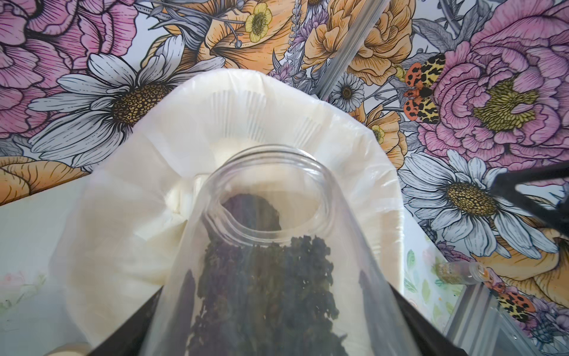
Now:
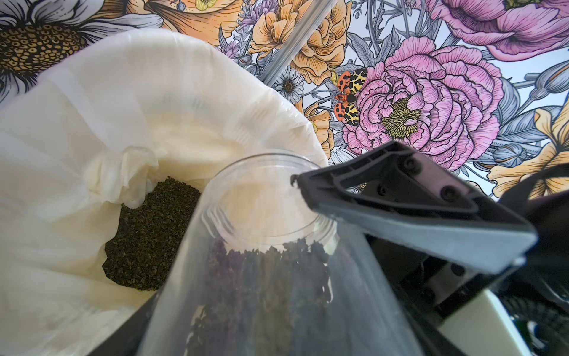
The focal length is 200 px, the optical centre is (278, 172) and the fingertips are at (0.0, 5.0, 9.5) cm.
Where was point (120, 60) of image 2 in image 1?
[188, 103]
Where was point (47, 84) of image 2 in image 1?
[137, 134]
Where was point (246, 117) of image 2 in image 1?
[300, 133]
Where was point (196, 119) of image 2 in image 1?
[254, 141]
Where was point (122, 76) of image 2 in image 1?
[190, 116]
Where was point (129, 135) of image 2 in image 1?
[198, 164]
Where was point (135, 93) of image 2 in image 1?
[201, 127]
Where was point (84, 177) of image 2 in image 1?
[168, 202]
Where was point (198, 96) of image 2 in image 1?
[253, 121]
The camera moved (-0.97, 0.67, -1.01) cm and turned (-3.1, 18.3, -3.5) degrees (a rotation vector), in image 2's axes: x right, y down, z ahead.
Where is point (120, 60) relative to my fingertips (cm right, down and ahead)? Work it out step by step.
Match in image 1: (188, 103)
Lens distortion: small
Without the rotation = (188, 103) rotated by (3.1, -18.3, 3.5) degrees = (97, 63)
Shift in x = 97 - 120 = -23 px
Pixels from centre = 97 - 278 = -181 px
Depth = (focal length · move right - pixels from centre · move ahead) / shift = (200 · (-0.97) - (-181) · (-1.01)) / (-23) = (-194 - 182.81) / (-23) = -376.81 / (-23) = 16.4 cm
Right of the camera ≈ -13.0 cm
Down from the camera ≈ -8.6 cm
Offset = (right, down, depth) - fingertips = (-13.0, -8.6, 16.4) - (0.0, 5.0, 9.5) = (-13.0, -13.6, 6.9) cm
Between the fingers? no
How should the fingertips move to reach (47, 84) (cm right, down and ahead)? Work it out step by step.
Match in image 1: (137, 134)
Lens distortion: small
Without the rotation = (137, 134) rotated by (3.1, -18.3, 3.5) degrees = (8, 92)
Shift in x = 8 - 47 = -39 px
Pixels from centre = 8 - 278 = -270 px
Depth = (focal length · move right - pixels from centre · move ahead) / shift = (200 · (-0.97) - (-270) · (-1.01)) / (-39) = (-194 - 272.7) / (-39) = -466.7 / (-39) = 12.0 cm
Right of the camera ≈ -13.9 cm
Down from the camera ≈ -4.9 cm
Offset = (right, down, depth) - fingertips = (-13.9, -4.9, 12.0) - (0.0, 5.0, 9.5) = (-13.9, -9.9, 2.5) cm
Between the fingers? no
